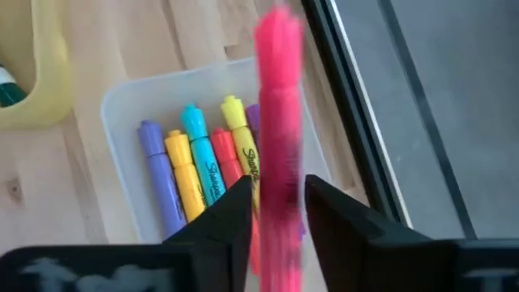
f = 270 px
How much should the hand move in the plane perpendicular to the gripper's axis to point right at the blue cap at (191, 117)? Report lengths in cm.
left: 6.4 cm; up: 0.2 cm
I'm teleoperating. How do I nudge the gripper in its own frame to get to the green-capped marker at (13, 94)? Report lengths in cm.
left: 18.4 cm; up: 2.4 cm; forward: 9.0 cm
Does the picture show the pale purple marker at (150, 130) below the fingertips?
no
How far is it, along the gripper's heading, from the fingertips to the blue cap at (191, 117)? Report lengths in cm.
11.2 cm
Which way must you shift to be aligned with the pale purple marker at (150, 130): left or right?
left
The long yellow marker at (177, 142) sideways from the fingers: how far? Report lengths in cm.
left: 7.5 cm
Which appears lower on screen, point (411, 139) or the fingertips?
the fingertips
